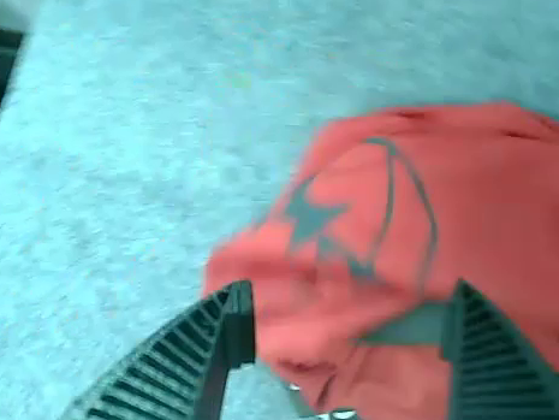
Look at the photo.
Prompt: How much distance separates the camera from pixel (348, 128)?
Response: ~10.2 inches

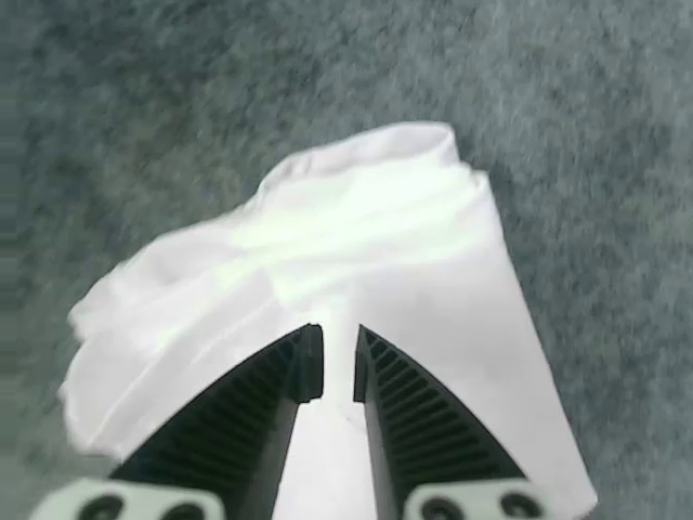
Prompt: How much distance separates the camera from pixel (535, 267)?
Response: ~7.1 inches

